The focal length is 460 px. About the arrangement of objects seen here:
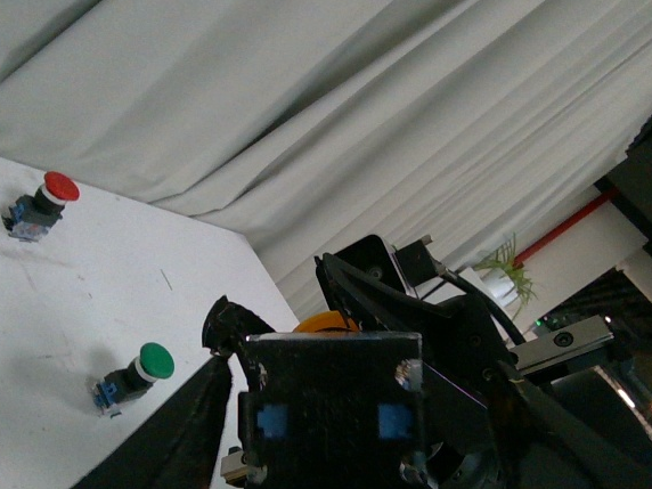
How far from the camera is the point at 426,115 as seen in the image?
0.989 meters

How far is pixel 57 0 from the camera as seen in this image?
39.5 centimetres

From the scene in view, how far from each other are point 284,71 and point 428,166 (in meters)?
0.634

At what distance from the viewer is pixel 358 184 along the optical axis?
1055 mm

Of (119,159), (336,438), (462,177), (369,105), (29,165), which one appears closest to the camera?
(336,438)

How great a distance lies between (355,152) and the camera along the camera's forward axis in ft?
3.141

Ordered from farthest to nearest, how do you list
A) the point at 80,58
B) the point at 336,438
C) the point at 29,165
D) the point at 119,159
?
the point at 119,159 → the point at 29,165 → the point at 80,58 → the point at 336,438

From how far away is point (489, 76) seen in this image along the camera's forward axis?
95.0 cm

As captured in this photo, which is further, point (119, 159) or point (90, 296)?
point (119, 159)

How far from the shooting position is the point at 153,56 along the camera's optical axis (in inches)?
19.51

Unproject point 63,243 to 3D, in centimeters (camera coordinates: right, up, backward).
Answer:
(-30.5, 0.1, -51.4)

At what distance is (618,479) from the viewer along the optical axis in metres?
0.067

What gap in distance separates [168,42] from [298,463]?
513 mm

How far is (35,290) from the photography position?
1.434 feet

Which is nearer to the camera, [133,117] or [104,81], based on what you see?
[104,81]

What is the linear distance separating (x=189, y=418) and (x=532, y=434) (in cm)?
6.1

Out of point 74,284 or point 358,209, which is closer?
point 74,284

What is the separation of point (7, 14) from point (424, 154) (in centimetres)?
79.5

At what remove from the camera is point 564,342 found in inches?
7.04

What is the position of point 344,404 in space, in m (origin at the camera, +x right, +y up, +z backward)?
(0.004, -0.030, -0.085)

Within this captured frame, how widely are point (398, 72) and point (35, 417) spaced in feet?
2.334

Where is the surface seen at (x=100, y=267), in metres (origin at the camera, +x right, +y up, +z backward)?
(-0.274, -0.028, -0.542)

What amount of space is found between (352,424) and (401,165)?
0.980 meters
